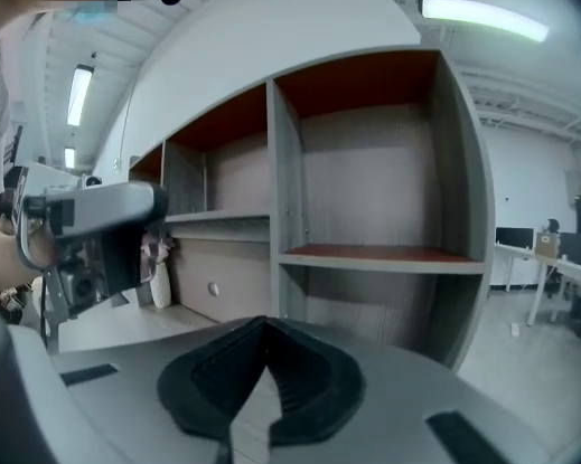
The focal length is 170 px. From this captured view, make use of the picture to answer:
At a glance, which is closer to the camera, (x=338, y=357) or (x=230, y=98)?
(x=338, y=357)

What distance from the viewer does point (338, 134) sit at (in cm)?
30.1

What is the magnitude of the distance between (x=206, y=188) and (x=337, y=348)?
0.514m

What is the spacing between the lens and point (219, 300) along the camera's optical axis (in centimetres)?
46.9

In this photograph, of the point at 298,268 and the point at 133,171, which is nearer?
the point at 298,268

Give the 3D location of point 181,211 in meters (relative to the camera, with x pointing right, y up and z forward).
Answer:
(-0.286, 0.056, 0.395)

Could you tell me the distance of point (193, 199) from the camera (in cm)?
42.7

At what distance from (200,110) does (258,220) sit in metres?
0.487

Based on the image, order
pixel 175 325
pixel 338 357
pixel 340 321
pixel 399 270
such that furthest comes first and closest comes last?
pixel 175 325
pixel 340 321
pixel 399 270
pixel 338 357

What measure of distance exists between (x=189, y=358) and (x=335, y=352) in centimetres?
6.2

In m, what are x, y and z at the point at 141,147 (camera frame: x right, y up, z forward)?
(-0.877, 0.528, 0.736)

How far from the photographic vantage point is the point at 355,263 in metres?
0.182

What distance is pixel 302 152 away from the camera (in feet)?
1.058

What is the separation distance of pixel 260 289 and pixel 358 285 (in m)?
0.230

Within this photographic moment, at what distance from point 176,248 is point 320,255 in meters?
0.570

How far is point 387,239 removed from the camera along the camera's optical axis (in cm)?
28.3

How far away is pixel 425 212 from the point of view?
0.831 feet

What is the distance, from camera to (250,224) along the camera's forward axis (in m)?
0.378

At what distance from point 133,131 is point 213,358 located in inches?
61.30

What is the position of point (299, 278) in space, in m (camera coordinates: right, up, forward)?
(0.017, -0.084, 0.297)

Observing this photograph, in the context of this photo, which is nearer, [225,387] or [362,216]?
[225,387]

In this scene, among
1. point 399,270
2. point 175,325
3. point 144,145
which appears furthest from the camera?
point 144,145

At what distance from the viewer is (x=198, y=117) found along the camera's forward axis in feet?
0.934
